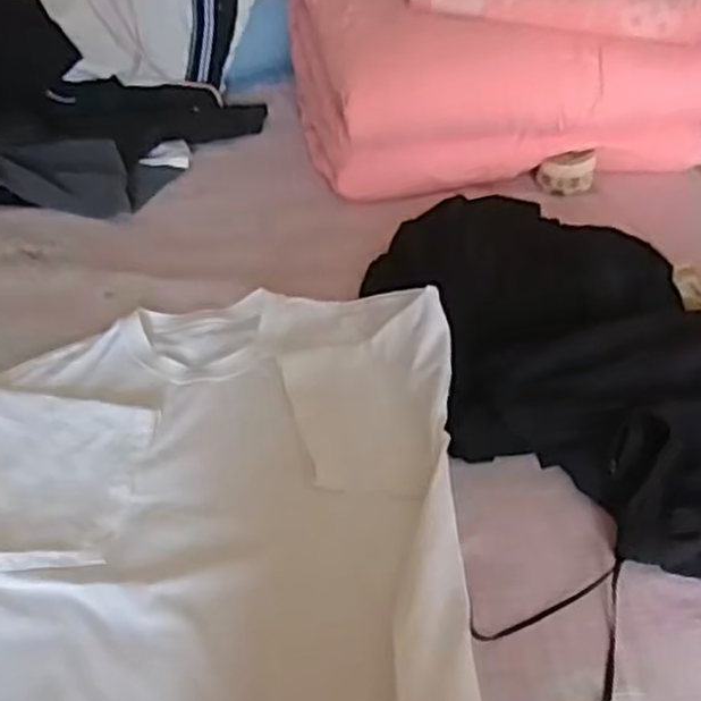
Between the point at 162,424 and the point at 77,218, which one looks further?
the point at 77,218

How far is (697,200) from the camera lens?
4.082 ft

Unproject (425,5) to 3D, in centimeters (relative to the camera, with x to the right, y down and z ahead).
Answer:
(8.8, -42.3, 111.2)

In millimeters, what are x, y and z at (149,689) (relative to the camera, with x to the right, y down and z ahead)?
(-176, 296, 644)

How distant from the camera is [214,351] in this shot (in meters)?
0.933

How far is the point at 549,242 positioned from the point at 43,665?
0.704 metres

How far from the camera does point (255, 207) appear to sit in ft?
3.898

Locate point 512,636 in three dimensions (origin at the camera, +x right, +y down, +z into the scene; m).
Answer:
(0.145, 0.259, 0.699)

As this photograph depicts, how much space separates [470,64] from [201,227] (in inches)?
15.87

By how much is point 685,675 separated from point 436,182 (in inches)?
28.55

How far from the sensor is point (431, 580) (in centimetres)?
69.2

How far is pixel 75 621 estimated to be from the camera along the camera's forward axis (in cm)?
68.4

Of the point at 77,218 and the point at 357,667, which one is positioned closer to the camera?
the point at 357,667

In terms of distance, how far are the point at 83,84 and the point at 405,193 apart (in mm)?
531

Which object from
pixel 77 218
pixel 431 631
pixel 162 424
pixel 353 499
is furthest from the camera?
pixel 77 218

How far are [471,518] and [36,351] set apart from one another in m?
0.555

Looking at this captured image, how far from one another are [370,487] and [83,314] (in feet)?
1.494

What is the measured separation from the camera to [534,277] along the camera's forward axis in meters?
0.957

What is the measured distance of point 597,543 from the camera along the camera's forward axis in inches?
30.00

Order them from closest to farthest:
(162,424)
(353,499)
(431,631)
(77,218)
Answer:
(431,631), (353,499), (162,424), (77,218)

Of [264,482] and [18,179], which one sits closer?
[264,482]

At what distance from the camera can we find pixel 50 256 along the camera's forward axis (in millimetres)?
1076

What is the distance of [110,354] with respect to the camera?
3.031 ft
